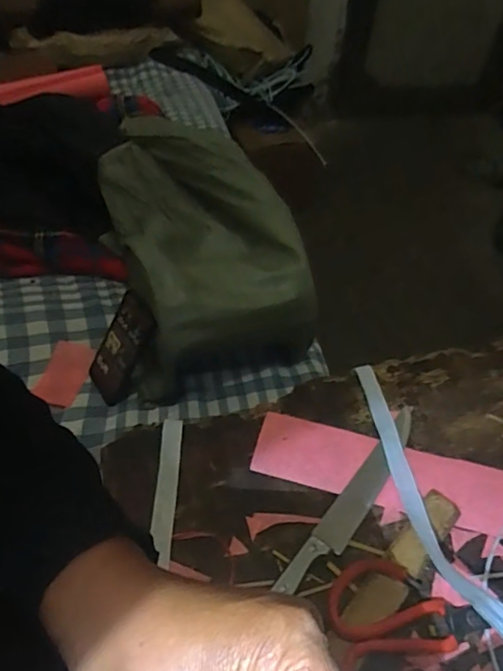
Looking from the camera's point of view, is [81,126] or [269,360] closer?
[269,360]

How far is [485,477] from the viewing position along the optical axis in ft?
1.757

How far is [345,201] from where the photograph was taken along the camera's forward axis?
1.873m

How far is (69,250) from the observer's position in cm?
98.6

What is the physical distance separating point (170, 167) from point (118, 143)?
0.367 ft

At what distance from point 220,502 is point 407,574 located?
0.174m

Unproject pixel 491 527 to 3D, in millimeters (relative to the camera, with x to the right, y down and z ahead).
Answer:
(222, 179, 496)

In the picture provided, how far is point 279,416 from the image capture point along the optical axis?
56.5 centimetres

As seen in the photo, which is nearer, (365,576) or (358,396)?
(365,576)

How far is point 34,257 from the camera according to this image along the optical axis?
3.255 feet

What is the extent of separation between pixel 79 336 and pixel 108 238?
19.8 cm

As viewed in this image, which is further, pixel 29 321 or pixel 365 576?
pixel 29 321

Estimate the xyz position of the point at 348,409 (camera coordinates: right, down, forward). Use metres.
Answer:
(0.102, 0.080, 0.576)

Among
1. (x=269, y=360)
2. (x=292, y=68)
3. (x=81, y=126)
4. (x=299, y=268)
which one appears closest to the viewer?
(x=299, y=268)

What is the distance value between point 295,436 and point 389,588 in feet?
0.543

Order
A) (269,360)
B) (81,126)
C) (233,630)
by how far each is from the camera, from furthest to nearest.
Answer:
(81,126) → (269,360) → (233,630)

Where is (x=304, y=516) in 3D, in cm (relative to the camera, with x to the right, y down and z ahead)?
(4.9, 16.7, 49.3)

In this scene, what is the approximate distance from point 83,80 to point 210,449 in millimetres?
971

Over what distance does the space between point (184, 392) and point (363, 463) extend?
1.172ft

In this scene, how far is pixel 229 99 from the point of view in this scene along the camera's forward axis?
1702 millimetres

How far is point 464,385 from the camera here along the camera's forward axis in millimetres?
609

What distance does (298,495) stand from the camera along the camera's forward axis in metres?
0.509

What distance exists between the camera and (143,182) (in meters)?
0.925
